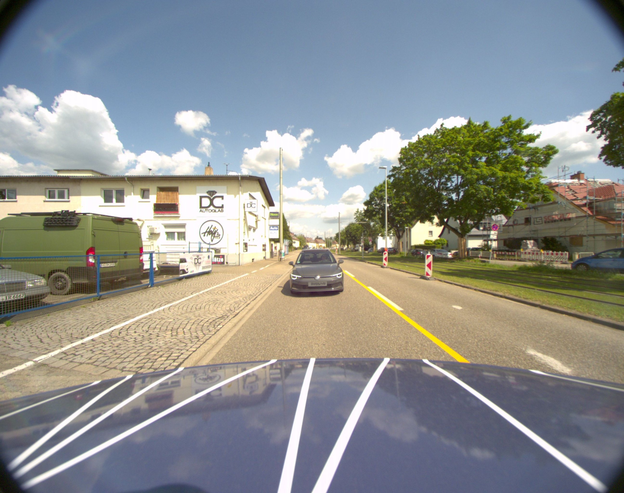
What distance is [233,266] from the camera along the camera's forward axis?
1788 cm

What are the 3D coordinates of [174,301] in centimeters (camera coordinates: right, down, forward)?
(-421, 158, 666)

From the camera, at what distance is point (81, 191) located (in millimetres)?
17934

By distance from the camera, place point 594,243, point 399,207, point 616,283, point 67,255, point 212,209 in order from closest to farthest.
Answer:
point 67,255 < point 616,283 < point 212,209 < point 594,243 < point 399,207

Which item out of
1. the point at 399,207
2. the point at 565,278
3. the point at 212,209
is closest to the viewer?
the point at 565,278

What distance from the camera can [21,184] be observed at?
17940mm

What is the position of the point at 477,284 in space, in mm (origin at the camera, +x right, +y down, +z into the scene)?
(7278, 1559, 9714)

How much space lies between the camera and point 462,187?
876 inches

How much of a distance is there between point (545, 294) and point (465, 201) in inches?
573

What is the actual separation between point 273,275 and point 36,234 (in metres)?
8.97

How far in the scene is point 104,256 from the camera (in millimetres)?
7158

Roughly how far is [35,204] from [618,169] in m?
38.0

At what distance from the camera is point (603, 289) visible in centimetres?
846

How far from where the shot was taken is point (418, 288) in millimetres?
8601

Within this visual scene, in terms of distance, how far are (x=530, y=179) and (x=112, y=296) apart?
28697mm

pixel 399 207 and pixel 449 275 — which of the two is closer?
pixel 449 275

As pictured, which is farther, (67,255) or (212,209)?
(212,209)

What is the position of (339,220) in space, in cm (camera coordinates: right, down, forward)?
(629, -678, 5259)

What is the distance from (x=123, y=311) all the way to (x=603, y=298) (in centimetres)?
1430

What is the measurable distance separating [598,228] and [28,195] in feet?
173

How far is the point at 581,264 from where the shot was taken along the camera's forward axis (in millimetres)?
12601

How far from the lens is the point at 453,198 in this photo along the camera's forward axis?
81.9ft

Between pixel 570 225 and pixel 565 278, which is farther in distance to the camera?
pixel 570 225
